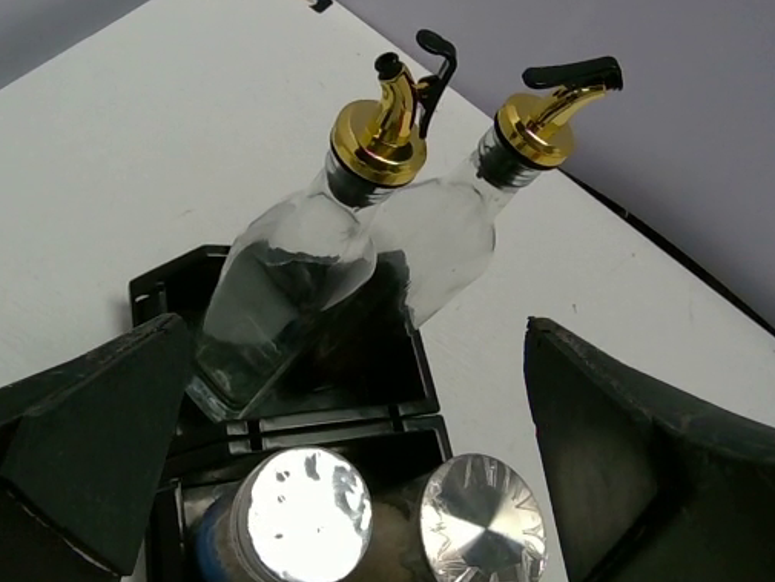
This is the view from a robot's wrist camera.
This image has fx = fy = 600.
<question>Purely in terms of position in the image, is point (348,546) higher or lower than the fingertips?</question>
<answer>Lower</answer>
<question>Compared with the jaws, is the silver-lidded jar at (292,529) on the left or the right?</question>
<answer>Left</answer>
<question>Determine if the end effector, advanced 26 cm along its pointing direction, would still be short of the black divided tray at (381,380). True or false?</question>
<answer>False</answer>
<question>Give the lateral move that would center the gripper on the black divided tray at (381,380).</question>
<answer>0.9 cm to the right</answer>
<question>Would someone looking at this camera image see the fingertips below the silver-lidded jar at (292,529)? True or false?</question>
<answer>False</answer>
